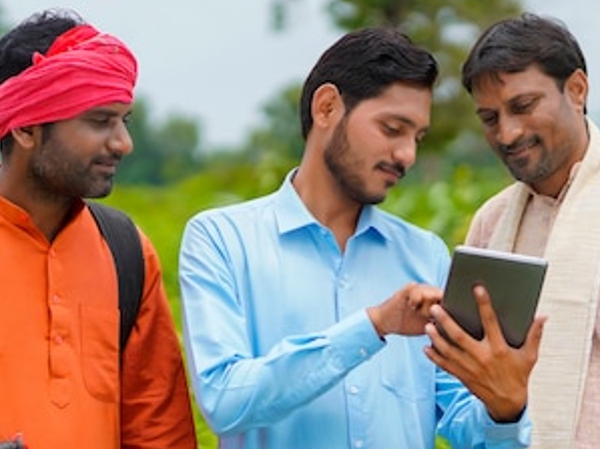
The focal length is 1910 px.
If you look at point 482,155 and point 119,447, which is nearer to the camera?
point 119,447

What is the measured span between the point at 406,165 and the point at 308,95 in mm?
242

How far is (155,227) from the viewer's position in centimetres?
1576

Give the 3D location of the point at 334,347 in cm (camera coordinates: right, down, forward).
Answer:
(6, 20, 312)

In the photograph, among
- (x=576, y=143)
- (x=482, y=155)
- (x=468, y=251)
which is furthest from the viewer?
(x=482, y=155)

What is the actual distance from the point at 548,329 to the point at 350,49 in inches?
25.1

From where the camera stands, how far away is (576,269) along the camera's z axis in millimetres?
3529

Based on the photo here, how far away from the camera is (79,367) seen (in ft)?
11.0

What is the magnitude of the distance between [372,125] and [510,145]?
1.19ft

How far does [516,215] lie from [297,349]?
0.79 metres

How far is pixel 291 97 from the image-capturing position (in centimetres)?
3587

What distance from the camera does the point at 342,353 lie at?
3123 millimetres

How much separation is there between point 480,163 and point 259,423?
68384 millimetres

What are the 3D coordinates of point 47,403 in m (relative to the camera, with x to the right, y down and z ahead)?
(-0.43, 0.31, 3.31)

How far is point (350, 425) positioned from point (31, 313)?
0.59 m

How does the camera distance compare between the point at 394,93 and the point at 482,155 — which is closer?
the point at 394,93

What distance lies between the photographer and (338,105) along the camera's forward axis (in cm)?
340

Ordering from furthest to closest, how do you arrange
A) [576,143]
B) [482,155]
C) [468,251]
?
1. [482,155]
2. [576,143]
3. [468,251]

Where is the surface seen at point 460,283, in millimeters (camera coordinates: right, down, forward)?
(262, 97, 3116)

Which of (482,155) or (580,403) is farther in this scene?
(482,155)

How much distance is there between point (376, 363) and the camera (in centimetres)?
340

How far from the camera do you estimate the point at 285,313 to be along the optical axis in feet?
11.1

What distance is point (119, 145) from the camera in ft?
11.0
